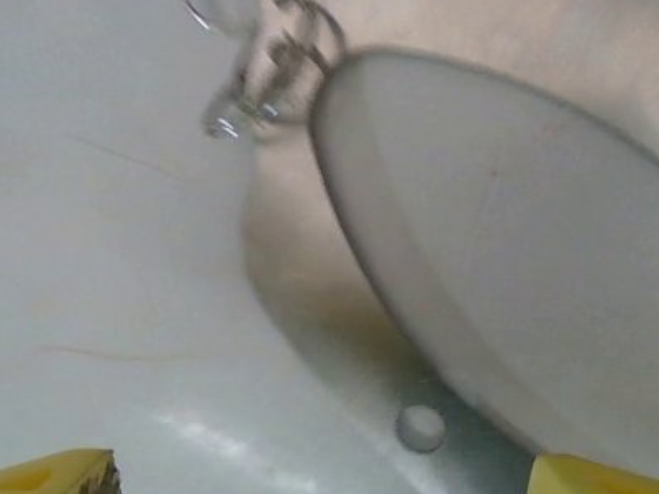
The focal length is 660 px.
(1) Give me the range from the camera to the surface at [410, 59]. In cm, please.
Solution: 12.0 cm
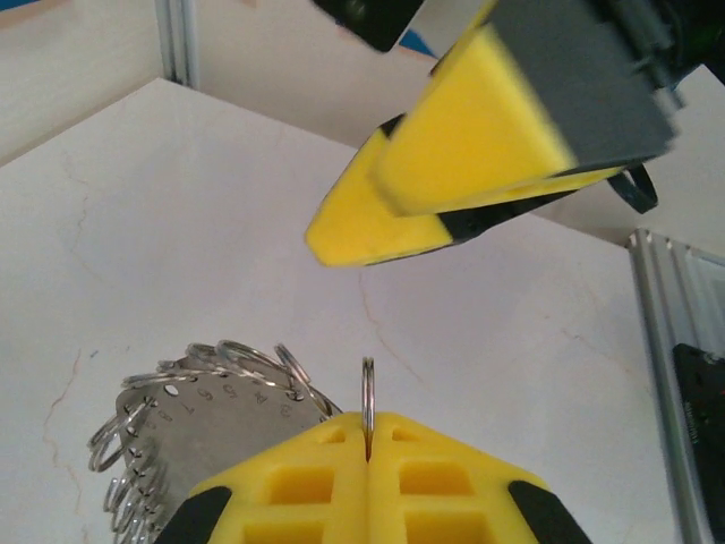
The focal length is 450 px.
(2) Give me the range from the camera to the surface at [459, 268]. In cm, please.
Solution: 50.2 cm
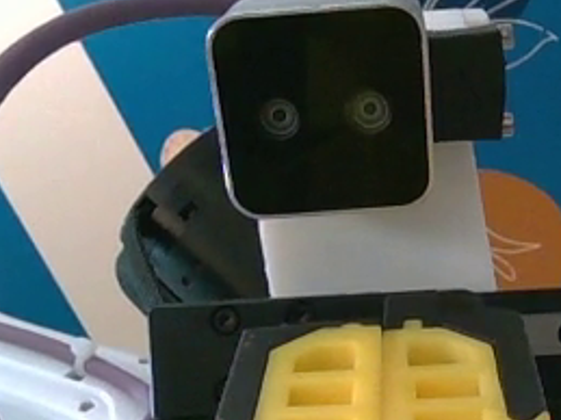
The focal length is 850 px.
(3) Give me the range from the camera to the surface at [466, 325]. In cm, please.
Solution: 15.2 cm
